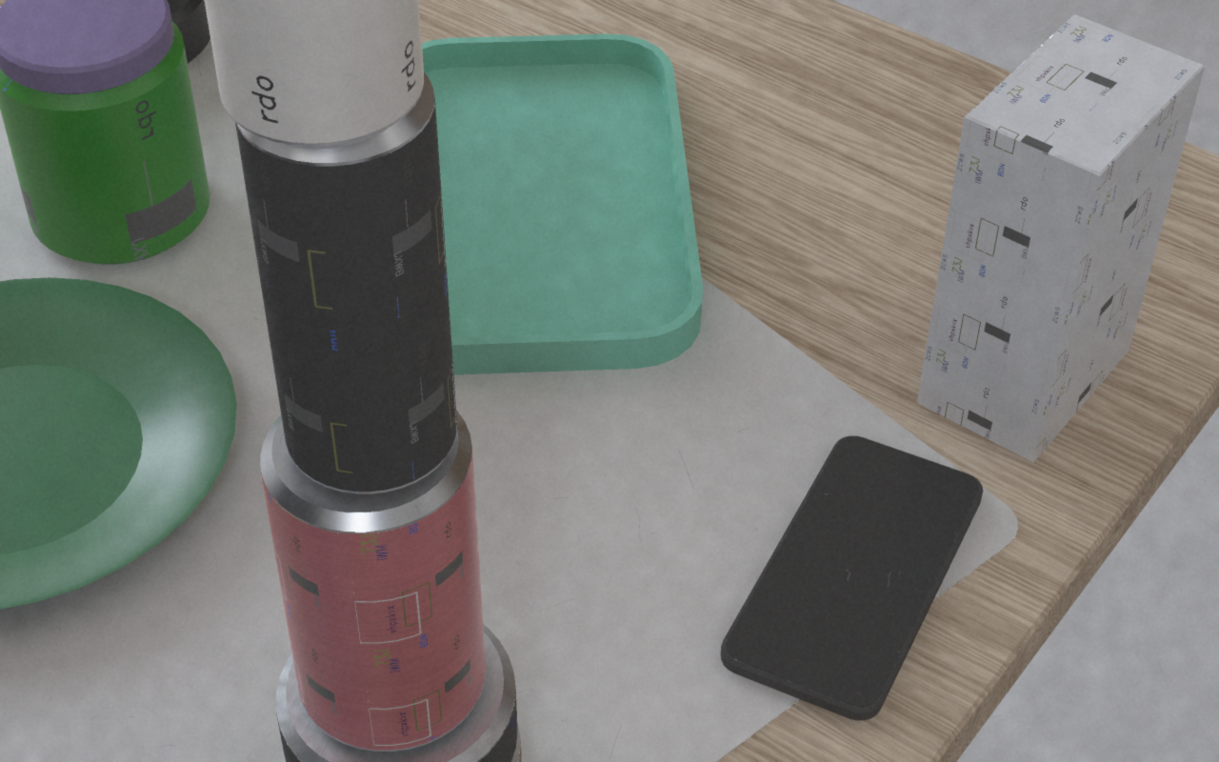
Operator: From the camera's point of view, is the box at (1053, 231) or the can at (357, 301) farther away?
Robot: the box
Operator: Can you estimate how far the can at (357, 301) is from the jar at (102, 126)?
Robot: 40.6 centimeters
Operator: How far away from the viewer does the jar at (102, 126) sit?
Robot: 89.8 centimeters
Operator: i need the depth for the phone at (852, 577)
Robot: 81.3 centimeters
